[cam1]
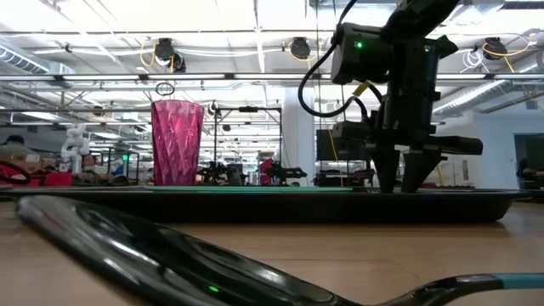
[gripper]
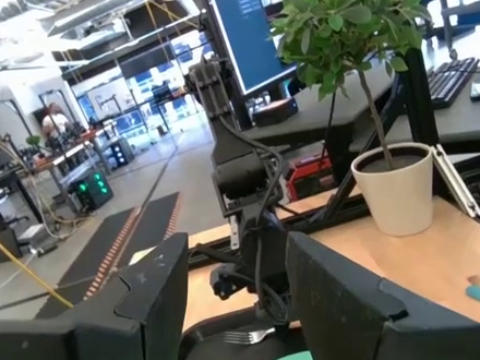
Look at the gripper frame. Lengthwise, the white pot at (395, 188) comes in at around 0.171 metres.
